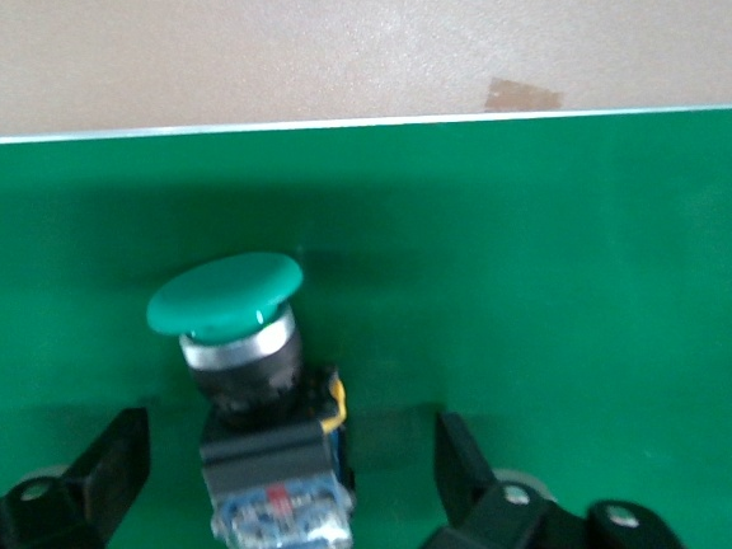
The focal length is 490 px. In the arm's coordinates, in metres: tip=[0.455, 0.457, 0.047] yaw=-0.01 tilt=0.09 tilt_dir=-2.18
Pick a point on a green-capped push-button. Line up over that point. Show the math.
Green-capped push-button: pixel (253, 409)
Going straight down, the gripper lands at: (296, 425)
Gap right in the image ≈ -0.007 m
Gap up in the image ≈ 0.023 m
Image right, in the arm's axes = (cos(yaw), sin(yaw)) = (cos(-0.01), sin(-0.01)) = (1.000, -0.010)
Image up, in the arm's axes = (-sin(yaw), cos(yaw)) = (0.010, 1.000)
Move = gap right × image right + gap up × image up = -0.007 × (1.000, -0.010) + 0.023 × (0.010, 1.000) = (-0.007, 0.023) m
Target = tip + move = (0.455, 0.457) + (-0.007, 0.023) = (0.448, 0.480) m
Length of the move = √((-0.007)² + 0.023²) = 0.024 m
Lined up before the move (within 0.02 m)? 0.024 ≥ 0.02, so no
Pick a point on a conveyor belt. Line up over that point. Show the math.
Conveyor belt: pixel (553, 271)
Going straight down, the gripper lands at: (296, 425)
Gap right in the image ≈ 0.074 m
Gap up in the image ≈ 0.057 m
Image right, in the arm's axes = (cos(yaw), sin(yaw)) = (cos(-0.01), sin(-0.01)) = (1.000, -0.010)
Image up, in the arm's axes = (-sin(yaw), cos(yaw)) = (0.010, 1.000)
Move = gap right × image right + gap up × image up = 0.074 × (1.000, -0.010) + 0.057 × (0.010, 1.000) = (0.075, 0.056) m
Target = tip + move = (0.455, 0.457) + (0.075, 0.056) = (0.530, 0.513) m
Length of the move = √(0.075² + 0.056²) = 0.094 m
Lined up before the move (within 0.02 m)? 0.094 ≥ 0.02, so no
